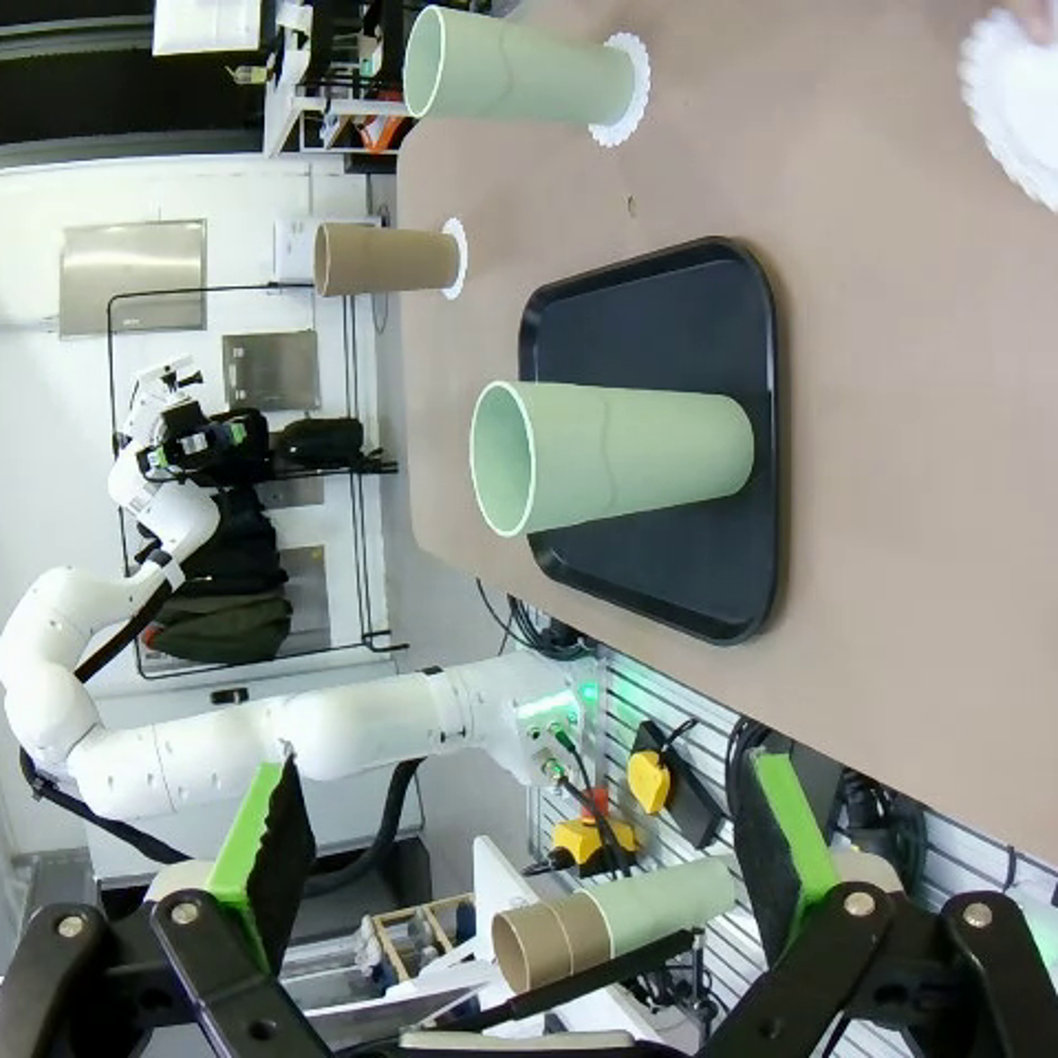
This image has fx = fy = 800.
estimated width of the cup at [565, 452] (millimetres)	71
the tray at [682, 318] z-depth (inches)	20.6
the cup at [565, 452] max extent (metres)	0.172
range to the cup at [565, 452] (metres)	0.410
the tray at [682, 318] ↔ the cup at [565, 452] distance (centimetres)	18.0
